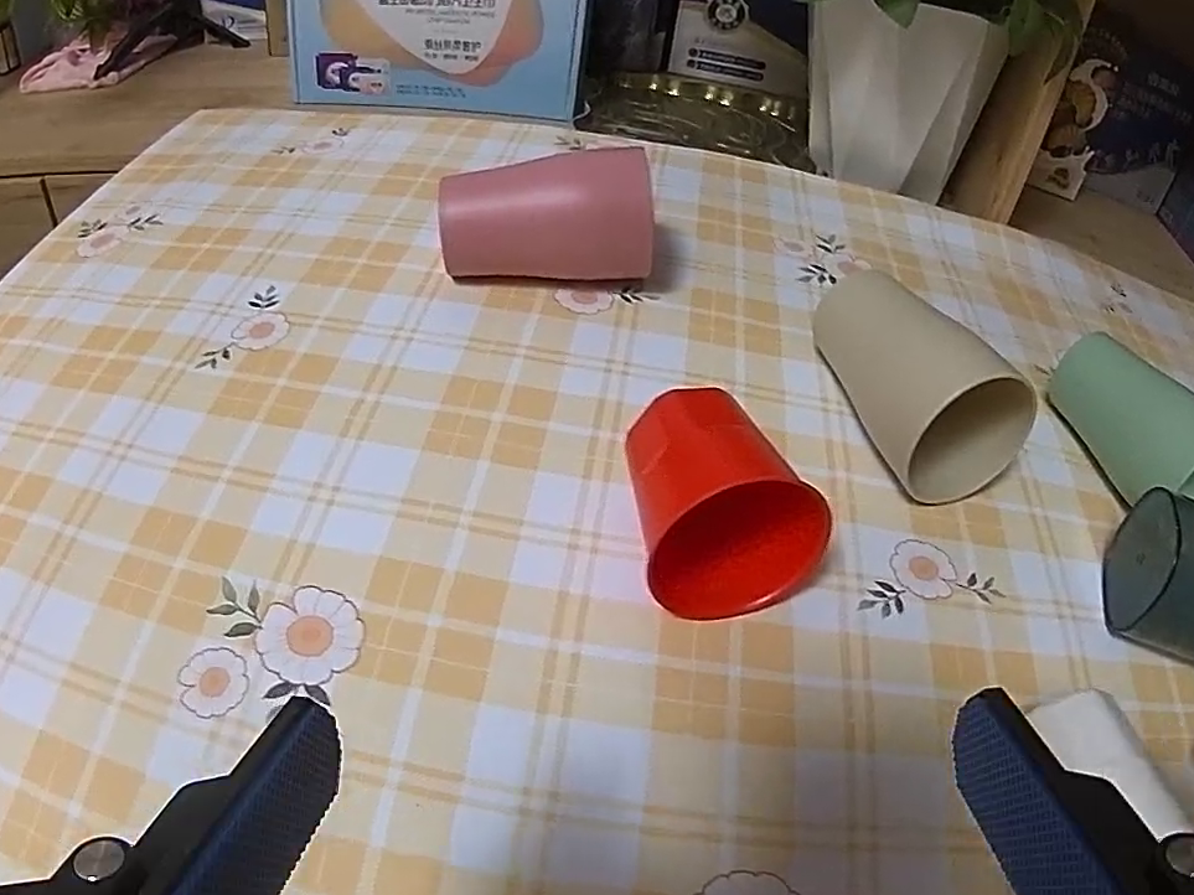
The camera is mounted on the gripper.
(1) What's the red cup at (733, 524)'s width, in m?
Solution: 0.059 metres
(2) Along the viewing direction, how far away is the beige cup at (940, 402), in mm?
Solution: 283 millimetres
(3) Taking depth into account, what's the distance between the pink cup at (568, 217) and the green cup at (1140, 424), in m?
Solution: 0.303 metres
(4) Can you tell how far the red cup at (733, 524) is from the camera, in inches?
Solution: 11.2 inches
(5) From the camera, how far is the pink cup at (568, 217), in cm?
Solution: 35.5 centimetres
